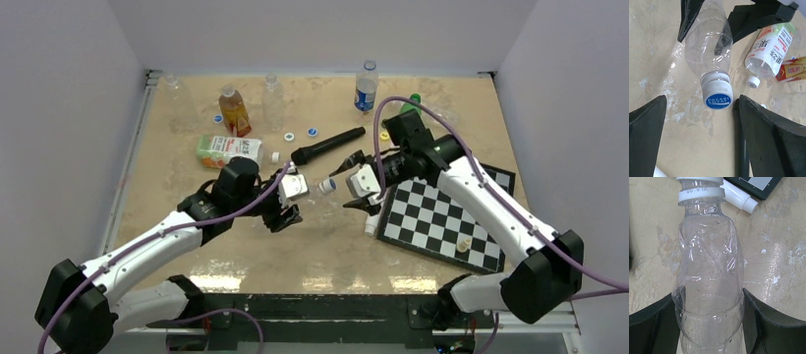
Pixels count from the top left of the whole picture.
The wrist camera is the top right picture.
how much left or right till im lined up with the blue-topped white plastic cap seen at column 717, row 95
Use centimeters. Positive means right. +1.4
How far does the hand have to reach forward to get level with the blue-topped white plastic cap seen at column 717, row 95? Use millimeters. 6
